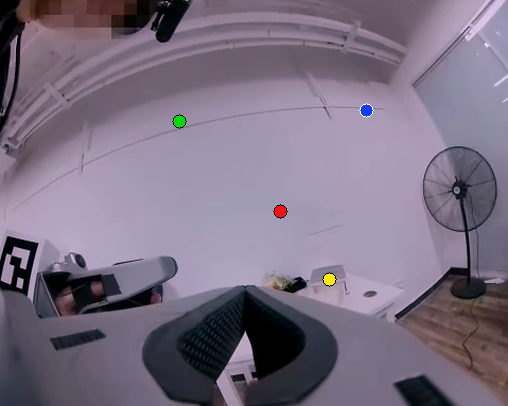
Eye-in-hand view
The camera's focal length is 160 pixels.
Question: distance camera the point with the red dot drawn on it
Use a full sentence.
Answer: Looking through the camera, the point with the red dot drawn on it is about 1.16 m away.

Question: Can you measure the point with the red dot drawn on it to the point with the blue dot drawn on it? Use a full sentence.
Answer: The 3D distance between the point with the red dot drawn on it and the point with the blue dot drawn on it comes to 1.52 m.

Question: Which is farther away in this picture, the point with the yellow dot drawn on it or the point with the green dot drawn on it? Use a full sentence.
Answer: Of the point with the yellow dot drawn on it and the point with the green dot drawn on it, the more distant from the viewpoint is the point with the green dot drawn on it.

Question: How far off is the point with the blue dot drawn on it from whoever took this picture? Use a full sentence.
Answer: The depth of the point with the blue dot drawn on it is 1.43 m.

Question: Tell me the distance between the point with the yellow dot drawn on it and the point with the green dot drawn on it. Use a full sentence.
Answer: The segment joining the point with the yellow dot drawn on it and the point with the green dot drawn on it has a length of 1.63 m.

